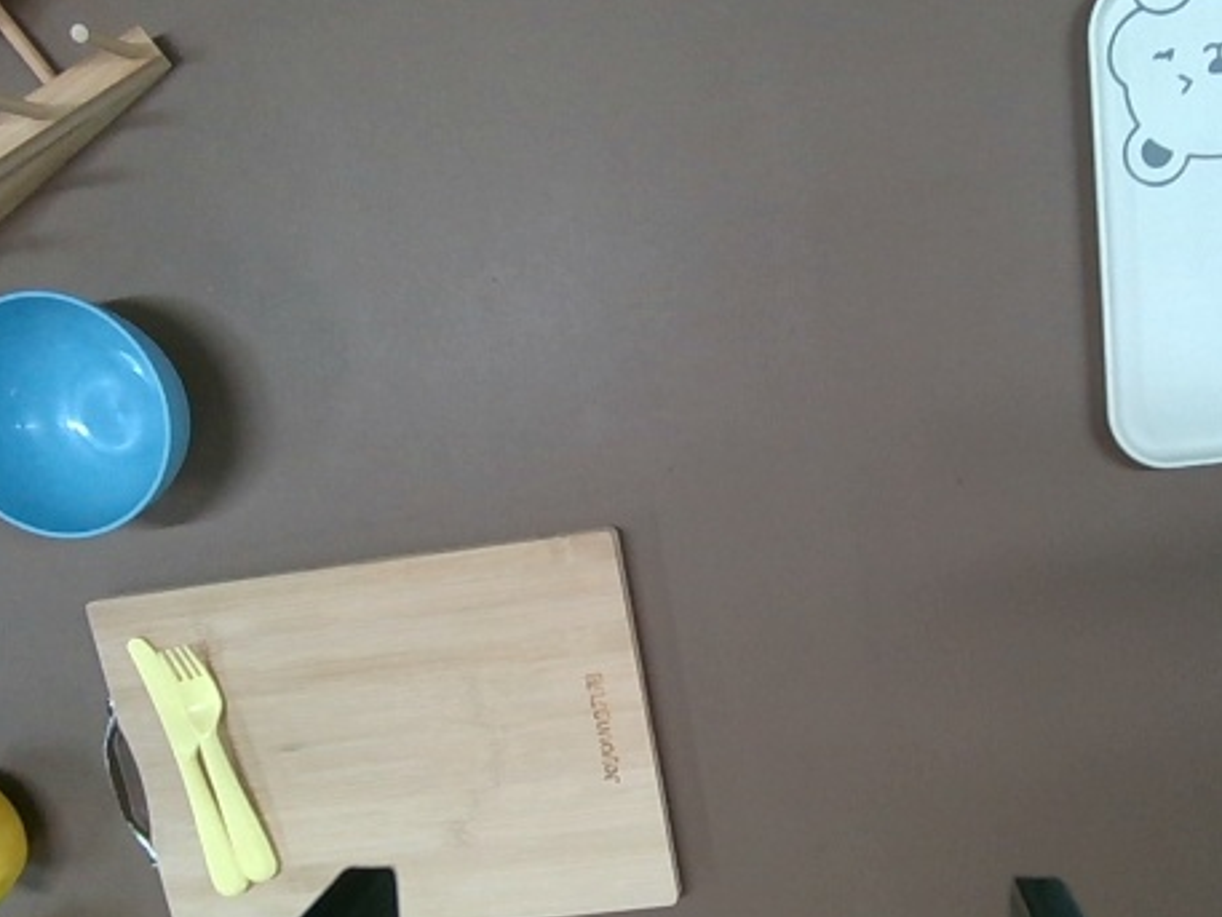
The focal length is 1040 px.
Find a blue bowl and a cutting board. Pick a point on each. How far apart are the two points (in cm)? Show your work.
Blue bowl: pixel (62, 418), depth: about 59.9 cm
Cutting board: pixel (437, 720), depth: about 62.7 cm
Gap in the image plane: about 27.7 cm
Depth gap = 62.7 - 59.9 = 2.8 cm
Total distance = sqrt(gap in the image plane^2 + depth gap^2) = sqrt(27.7^2 + 2.8^2) = 27.8 cm
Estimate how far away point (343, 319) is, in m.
0.597
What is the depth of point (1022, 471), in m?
0.596
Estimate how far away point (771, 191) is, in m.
0.573
